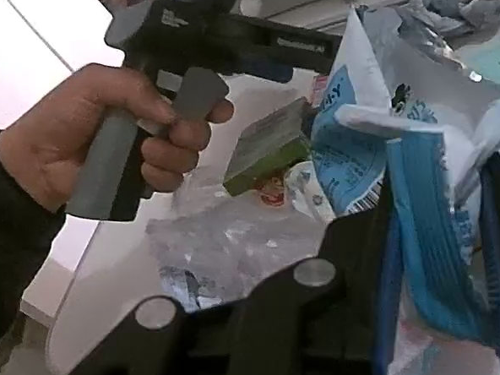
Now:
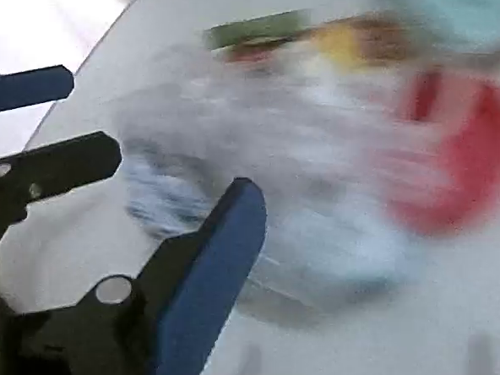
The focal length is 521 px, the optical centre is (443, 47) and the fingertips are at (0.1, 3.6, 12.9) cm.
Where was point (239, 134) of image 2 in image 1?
[252, 268]
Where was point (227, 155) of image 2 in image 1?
[244, 284]
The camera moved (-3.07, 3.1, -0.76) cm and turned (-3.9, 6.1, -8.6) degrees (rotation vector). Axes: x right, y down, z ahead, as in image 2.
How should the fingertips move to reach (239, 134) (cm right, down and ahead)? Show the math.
Match in image 1: (252, 268)
Lens distortion: too large to triangulate
Estimated depth ≈ 20.3 cm
Right of the camera ≈ -8.5 cm
Down from the camera ≈ 3.6 cm
Offset = (right, down, depth) − fingertips = (-8.5, 3.6, 20.3) − (0.1, 3.6, 12.9) = (-8.6, 0.0, 7.4) cm
Between the fingers? no
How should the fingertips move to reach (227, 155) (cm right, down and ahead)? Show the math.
Match in image 1: (244, 284)
Lens distortion: too large to triangulate
Estimated depth ≈ 20.2 cm
Right of the camera ≈ -9.1 cm
Down from the camera ≈ 4.5 cm
Offset = (right, down, depth) − fingertips = (-9.1, 4.5, 20.2) − (0.1, 3.6, 12.9) = (-9.2, 0.9, 7.3) cm
Between the fingers? no
